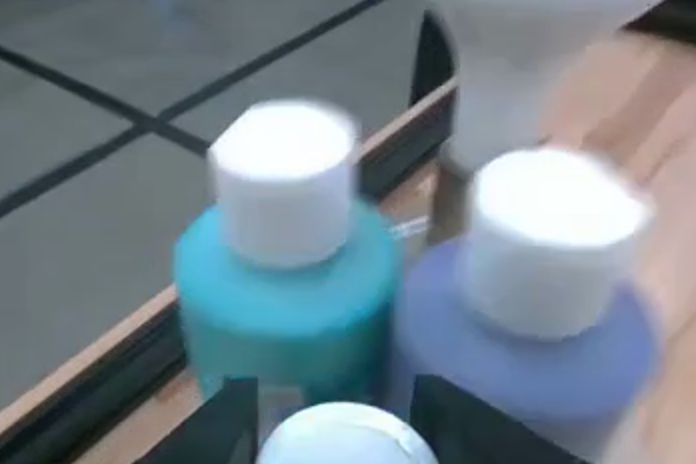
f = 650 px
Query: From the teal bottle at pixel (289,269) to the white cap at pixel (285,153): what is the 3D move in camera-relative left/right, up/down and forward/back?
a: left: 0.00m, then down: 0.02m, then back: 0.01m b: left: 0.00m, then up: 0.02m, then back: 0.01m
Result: b: left: 0.00m, then up: 0.02m, then back: 0.01m
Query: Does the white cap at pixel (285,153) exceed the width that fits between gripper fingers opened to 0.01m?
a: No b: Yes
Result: b: Yes
